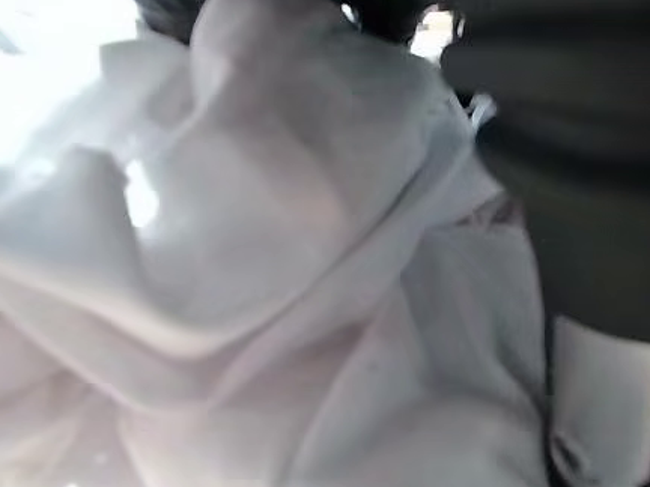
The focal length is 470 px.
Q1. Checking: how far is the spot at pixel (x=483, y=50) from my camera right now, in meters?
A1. 0.064 m

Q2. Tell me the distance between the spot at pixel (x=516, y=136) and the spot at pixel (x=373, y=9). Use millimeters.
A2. 53 mm

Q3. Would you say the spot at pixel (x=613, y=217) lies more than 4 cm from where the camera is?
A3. yes

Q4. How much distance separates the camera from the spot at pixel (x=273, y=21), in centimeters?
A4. 9.6 cm

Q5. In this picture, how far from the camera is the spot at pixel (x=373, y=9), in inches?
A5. 4.1 in

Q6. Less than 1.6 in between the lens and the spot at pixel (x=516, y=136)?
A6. no

